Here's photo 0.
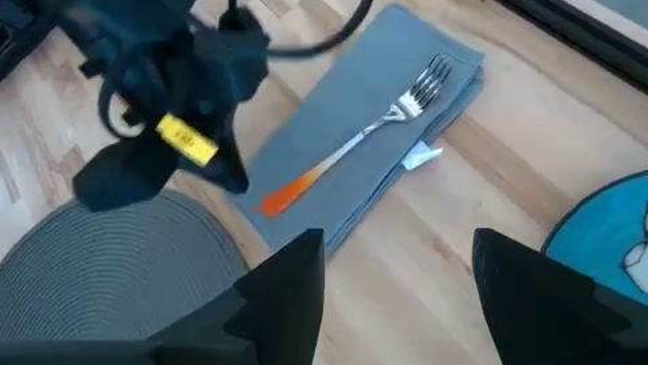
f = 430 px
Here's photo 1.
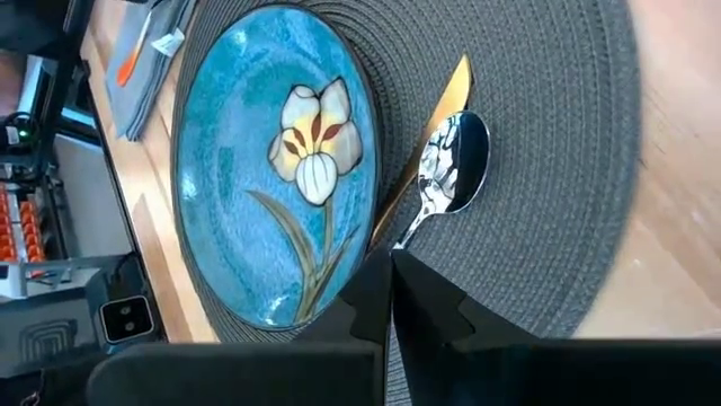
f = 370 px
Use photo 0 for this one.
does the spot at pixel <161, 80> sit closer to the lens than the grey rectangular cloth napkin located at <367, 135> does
yep

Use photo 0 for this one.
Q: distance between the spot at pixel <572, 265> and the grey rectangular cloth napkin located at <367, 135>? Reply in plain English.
The distance separating the spot at pixel <572, 265> and the grey rectangular cloth napkin located at <367, 135> is roughly 18.7 centimetres.

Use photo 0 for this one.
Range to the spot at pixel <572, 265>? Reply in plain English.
The spot at pixel <572, 265> appears at a camera distance of 27.3 centimetres.

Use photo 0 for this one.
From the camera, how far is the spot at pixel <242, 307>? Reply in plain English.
From where the picture was taken, the spot at pixel <242, 307> is about 6.7 centimetres away.

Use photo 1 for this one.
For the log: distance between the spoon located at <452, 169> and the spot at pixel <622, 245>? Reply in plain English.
The Euclidean distance from the spoon located at <452, 169> to the spot at pixel <622, 245> measures 7.2 centimetres.

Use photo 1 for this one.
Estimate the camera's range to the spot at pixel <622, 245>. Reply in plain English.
Relative to the camera, the spot at pixel <622, 245> sits at a depth of 14.1 centimetres.

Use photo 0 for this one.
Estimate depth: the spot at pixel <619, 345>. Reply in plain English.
The spot at pixel <619, 345> has a depth from the camera of 5.3 centimetres.

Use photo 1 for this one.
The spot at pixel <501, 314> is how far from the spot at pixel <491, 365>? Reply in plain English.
The actual distance between the spot at pixel <491, 365> and the spot at pixel <501, 314> is close to 13.8 centimetres.

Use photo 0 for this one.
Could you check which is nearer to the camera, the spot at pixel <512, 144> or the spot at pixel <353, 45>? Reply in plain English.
Weighing the spot at pixel <512, 144> against the spot at pixel <353, 45> for camera distance, the nearer is the spot at pixel <512, 144>.

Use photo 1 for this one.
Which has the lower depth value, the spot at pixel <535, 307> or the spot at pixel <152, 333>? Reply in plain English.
Of the two, the spot at pixel <535, 307> and the spot at pixel <152, 333>, the one nearest the camera is the spot at pixel <535, 307>.

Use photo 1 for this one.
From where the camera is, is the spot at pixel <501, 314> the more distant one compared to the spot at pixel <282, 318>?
nope

